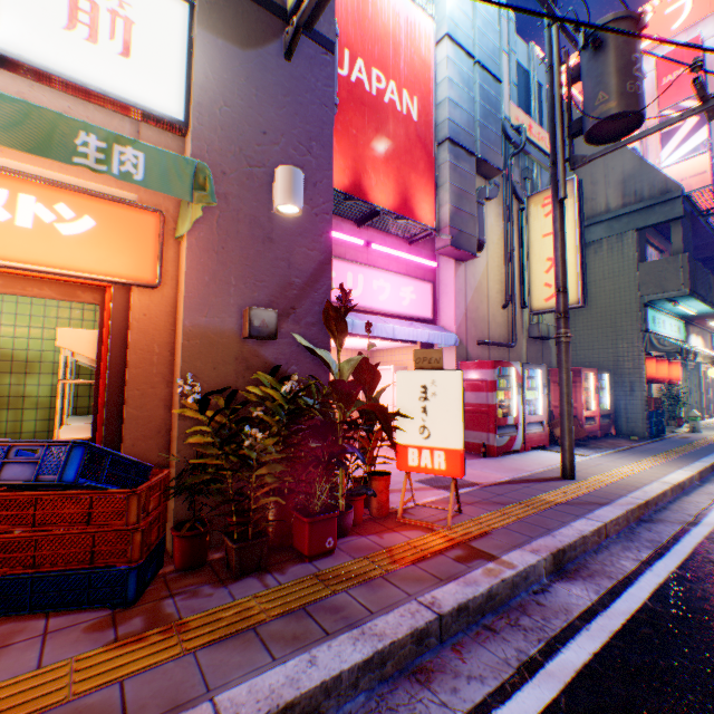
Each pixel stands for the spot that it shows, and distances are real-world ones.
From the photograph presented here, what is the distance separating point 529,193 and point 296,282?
9.91m

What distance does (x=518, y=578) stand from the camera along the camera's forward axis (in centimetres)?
291

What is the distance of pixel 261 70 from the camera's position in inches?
153

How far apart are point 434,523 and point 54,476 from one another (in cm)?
331

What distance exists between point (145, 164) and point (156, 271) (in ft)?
3.60

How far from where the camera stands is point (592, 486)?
536 centimetres

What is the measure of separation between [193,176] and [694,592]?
208 inches

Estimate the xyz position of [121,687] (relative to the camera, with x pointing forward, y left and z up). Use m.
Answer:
(1.77, 1.17, -1.64)

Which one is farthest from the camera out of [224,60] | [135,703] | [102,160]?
[224,60]

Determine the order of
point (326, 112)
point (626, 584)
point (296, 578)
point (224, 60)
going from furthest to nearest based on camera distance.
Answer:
point (326, 112), point (224, 60), point (626, 584), point (296, 578)

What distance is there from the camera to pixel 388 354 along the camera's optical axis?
953 cm

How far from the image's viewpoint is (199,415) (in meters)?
2.94

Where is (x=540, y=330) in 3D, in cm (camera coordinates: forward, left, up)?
(1019, -524, 75)

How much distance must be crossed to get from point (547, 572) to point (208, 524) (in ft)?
9.85

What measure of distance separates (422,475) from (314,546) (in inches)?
130

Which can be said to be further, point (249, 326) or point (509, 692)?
point (249, 326)

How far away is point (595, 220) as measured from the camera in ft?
40.0

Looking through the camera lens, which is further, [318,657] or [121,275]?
[121,275]

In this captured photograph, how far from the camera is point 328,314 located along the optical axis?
3520 millimetres

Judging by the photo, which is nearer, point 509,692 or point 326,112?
point 509,692

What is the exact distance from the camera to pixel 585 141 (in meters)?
5.95

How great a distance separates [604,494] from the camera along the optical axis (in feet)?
16.5

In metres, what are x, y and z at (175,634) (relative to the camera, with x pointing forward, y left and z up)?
(2.14, 1.09, -1.67)
